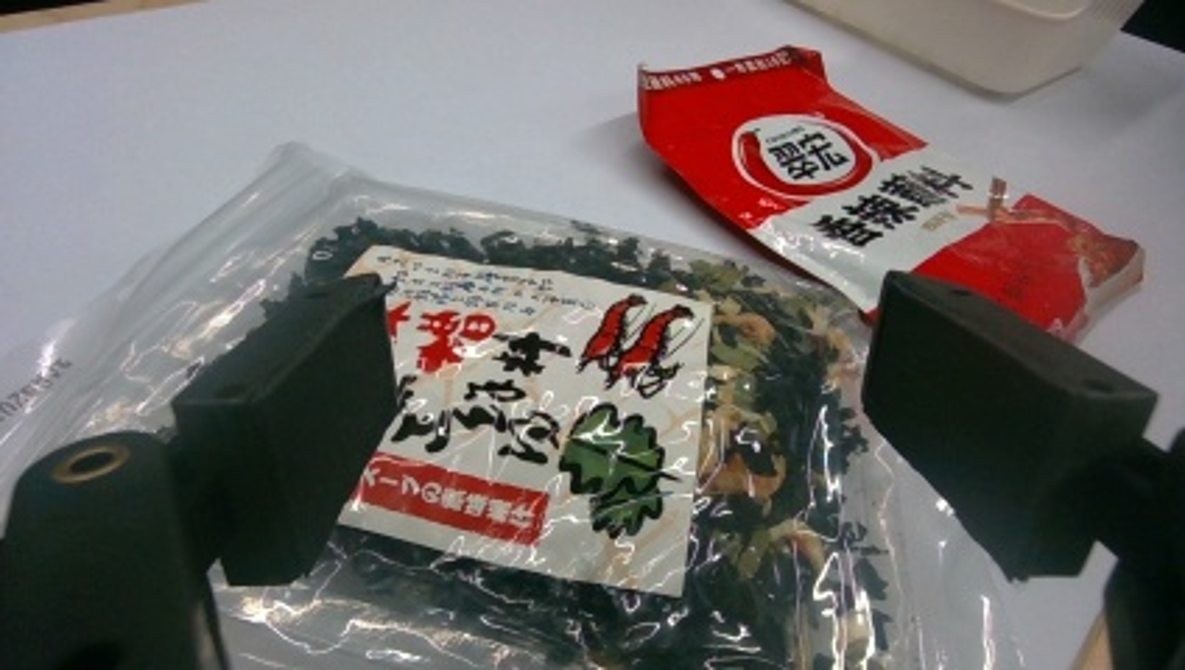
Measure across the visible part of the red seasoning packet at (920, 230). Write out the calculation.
Actual size: about 21.3 cm
Edges: (651, 70), (1081, 326)
Apparent size = sqrt((1081 - 651)^2 + (326 - 70)^2) = 500 px
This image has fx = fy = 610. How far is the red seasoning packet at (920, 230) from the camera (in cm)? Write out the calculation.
Depth = focal length * actual size / apparent size = 610 * 21.3 / 500 = 26.0 cm
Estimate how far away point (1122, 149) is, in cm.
35.4
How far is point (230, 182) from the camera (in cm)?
25.2
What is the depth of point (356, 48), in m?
0.342
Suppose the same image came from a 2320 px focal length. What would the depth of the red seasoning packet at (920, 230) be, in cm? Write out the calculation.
Depth = focal length * actual size / apparent size = 2320 * 21.3 / 500 = 98.8 cm
